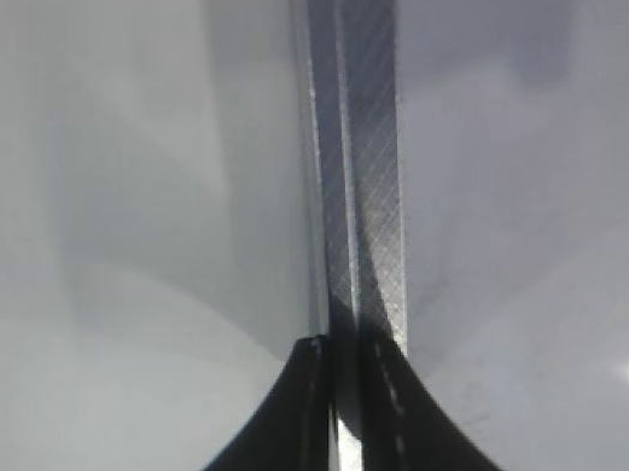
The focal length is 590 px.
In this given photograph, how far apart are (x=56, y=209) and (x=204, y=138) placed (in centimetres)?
3.1

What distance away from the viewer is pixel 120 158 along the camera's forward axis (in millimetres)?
114

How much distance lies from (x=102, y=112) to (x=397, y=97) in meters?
0.05

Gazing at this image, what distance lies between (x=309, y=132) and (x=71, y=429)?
8.3cm

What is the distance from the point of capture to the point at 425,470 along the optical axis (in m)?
0.07

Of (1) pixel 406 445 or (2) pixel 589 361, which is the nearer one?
(1) pixel 406 445

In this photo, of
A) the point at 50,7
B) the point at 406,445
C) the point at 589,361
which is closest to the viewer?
the point at 406,445

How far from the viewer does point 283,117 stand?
4.05 inches

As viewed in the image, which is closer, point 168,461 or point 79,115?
point 79,115

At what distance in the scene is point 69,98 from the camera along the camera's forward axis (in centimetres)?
11.0

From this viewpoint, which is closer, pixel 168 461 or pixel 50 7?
pixel 50 7

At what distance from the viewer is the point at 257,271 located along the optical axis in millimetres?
123

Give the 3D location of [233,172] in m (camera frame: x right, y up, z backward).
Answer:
(-0.016, 0.012, -0.117)

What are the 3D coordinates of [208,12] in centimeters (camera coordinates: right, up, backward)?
(-1.9, 4.0, -10.7)

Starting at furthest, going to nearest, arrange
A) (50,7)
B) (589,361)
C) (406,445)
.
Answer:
(589,361), (50,7), (406,445)

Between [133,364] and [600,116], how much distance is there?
0.10 meters

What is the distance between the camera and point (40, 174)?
113 millimetres

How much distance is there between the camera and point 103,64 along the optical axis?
108 mm

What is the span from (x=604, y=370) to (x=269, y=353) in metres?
0.07

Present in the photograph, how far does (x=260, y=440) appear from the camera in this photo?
0.08 meters

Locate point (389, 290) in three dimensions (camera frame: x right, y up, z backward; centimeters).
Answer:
(1.4, -1.0, -11.1)

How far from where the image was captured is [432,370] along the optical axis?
0.12m

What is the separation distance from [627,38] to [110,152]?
96 millimetres
